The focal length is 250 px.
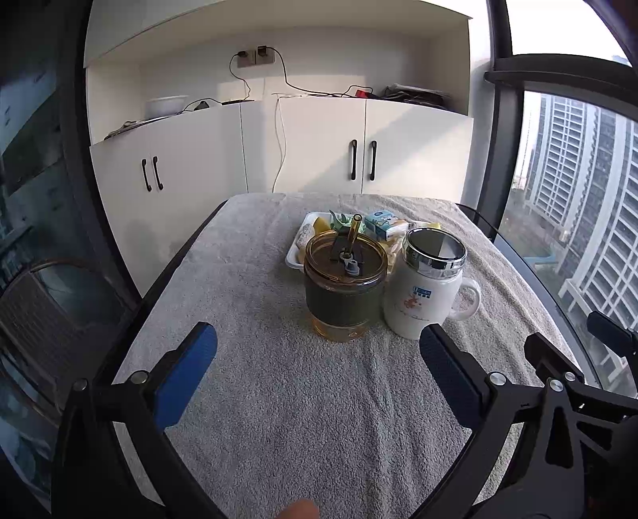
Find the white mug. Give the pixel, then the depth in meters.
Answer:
[426, 291], 0.239 meters

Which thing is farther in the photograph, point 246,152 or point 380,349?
point 246,152

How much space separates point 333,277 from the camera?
22.5cm

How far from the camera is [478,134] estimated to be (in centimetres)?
63.6

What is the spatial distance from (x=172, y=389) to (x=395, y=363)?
25.0 centimetres

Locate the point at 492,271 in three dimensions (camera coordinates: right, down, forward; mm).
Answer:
(332, 30, 379)

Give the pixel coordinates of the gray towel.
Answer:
[279, 399]

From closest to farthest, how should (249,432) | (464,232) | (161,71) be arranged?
1. (249,432)
2. (464,232)
3. (161,71)

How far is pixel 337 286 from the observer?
0.746ft

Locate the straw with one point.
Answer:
(354, 225)

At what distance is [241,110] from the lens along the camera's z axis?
0.637 meters

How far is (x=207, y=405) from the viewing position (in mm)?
208

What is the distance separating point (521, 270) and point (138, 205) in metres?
1.280

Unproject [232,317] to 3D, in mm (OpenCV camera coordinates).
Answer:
(-115, 85, 316)

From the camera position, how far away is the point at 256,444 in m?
0.178

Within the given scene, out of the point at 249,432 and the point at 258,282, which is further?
the point at 258,282

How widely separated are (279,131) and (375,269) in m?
0.612

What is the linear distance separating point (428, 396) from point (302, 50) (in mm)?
1236

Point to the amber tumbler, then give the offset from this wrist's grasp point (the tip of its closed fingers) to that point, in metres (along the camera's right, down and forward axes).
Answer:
(345, 287), offset (0.026, -0.005, 0.095)

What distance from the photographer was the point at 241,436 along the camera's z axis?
0.602ft

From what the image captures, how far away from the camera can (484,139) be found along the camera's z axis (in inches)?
25.11
